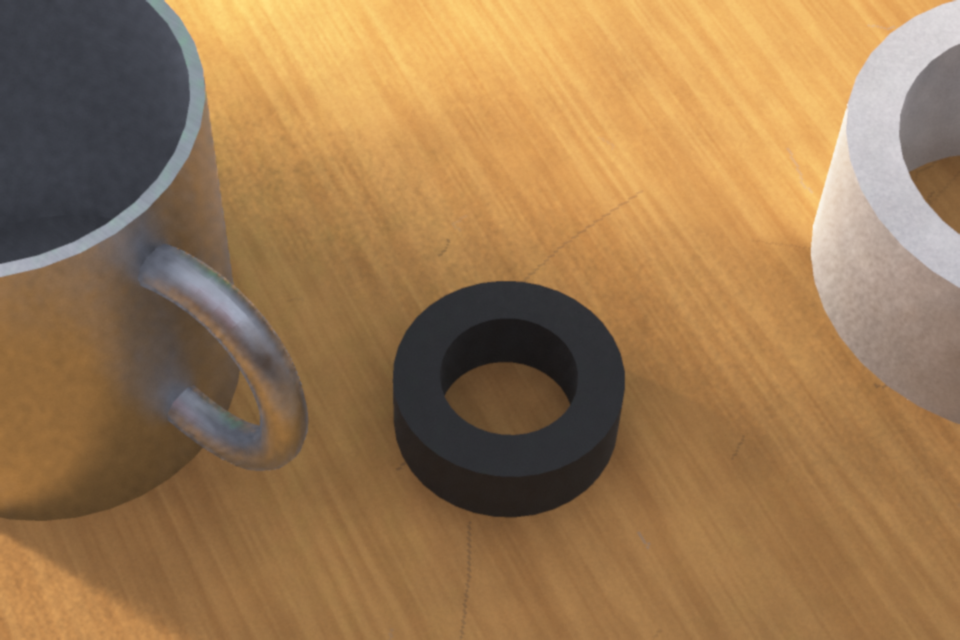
In this picture, how far from the camera is the mug near column 106, row 295?
373 mm.
Tell me the distance between the camera and the spot at pixel column 864, row 283.
445 mm.
Depth to the spot at pixel column 670, row 522, please.
436 mm.
What's the z-distance of the spot at pixel column 489, row 442 from the camera?
425 mm.
Of the two, the spot at pixel column 659, row 418 and the spot at pixel column 285, row 391, which one is farther back?
The spot at pixel column 659, row 418.
